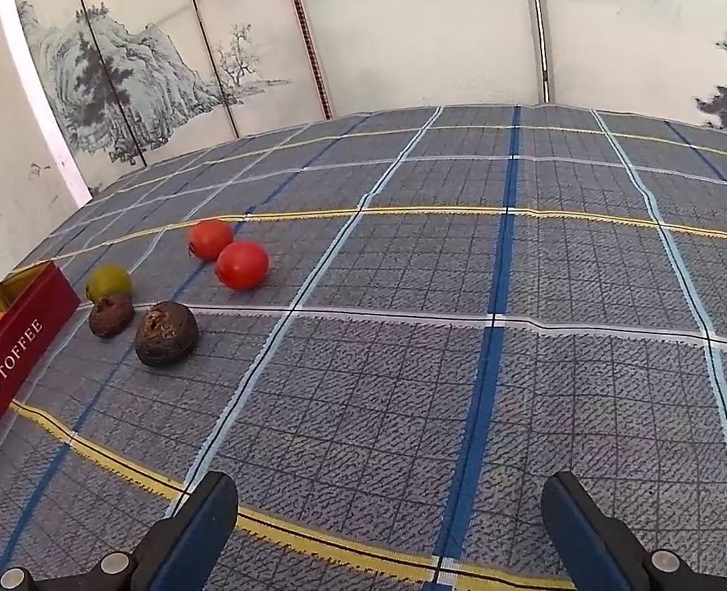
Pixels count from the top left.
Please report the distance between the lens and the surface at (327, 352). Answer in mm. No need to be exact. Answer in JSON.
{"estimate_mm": 186}

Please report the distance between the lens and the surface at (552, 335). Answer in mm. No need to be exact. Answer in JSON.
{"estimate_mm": 163}

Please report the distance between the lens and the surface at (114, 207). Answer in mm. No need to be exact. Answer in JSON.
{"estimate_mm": 588}

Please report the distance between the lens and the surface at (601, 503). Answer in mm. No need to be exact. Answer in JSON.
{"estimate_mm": 102}

